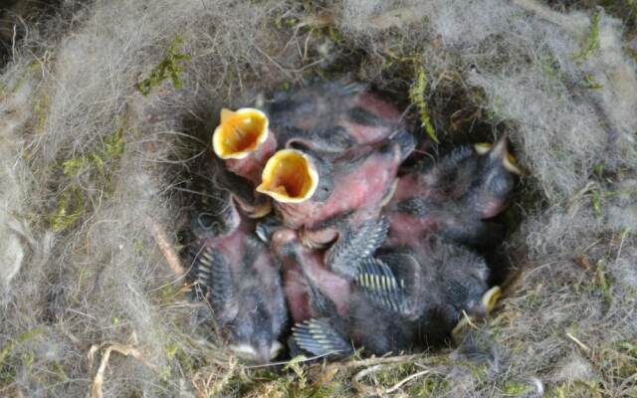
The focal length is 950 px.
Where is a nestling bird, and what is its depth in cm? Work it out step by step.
Position in the image: (304, 124)
Endpoints: (212, 142), (393, 108)
Size in the image = √((393 − 212)² + (142 − 108)²) = 184 px
Physical size ≈ 4.0 cm
Distance = focal length × physical size ÷ size in the image = 950 × 4.0 ÷ 184 = 20.7 cm
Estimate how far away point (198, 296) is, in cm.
19.6
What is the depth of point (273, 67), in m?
0.210
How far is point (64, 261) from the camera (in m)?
0.181
